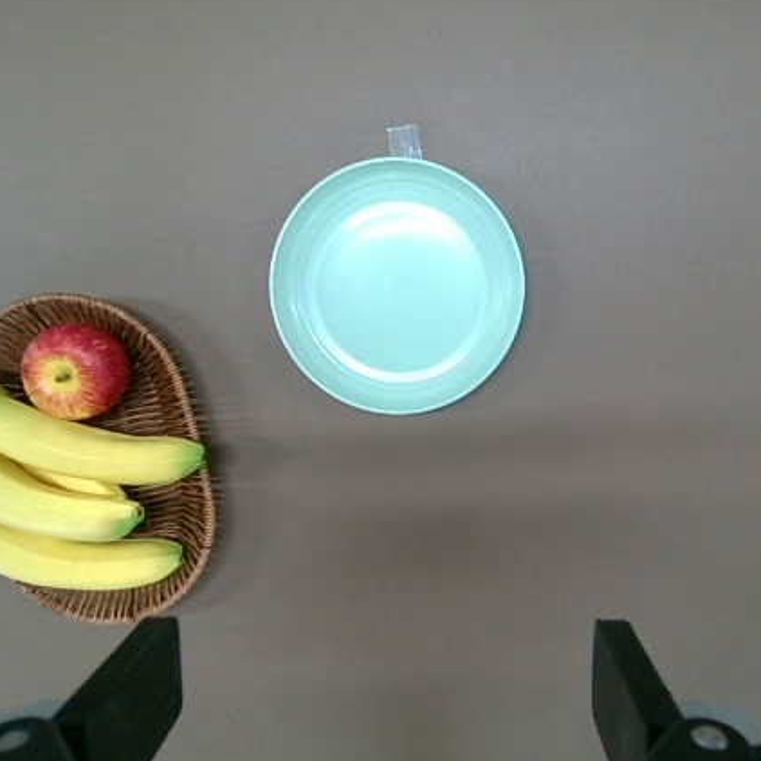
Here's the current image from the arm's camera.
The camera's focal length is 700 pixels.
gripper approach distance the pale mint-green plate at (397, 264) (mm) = 402
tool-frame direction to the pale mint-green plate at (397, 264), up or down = up
